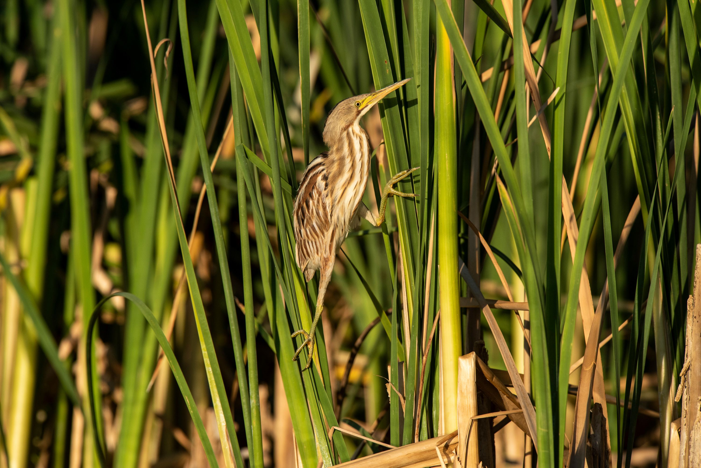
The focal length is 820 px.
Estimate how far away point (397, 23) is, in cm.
54.2
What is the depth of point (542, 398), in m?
0.480
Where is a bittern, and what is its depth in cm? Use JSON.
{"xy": [336, 196], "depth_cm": 72.5}
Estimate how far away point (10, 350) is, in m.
0.915
